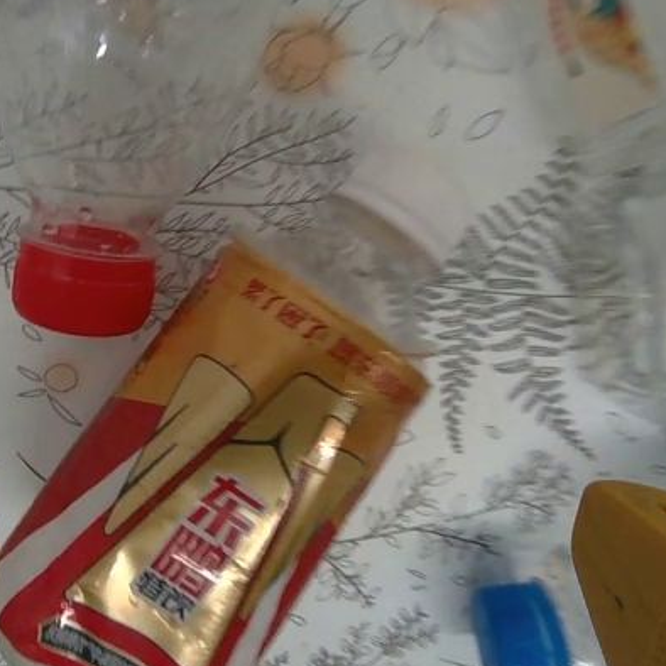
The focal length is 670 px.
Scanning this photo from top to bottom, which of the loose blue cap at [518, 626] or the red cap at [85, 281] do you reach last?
the loose blue cap
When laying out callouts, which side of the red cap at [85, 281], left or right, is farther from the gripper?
left
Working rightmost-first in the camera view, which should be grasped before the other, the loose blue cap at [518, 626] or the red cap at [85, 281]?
the loose blue cap
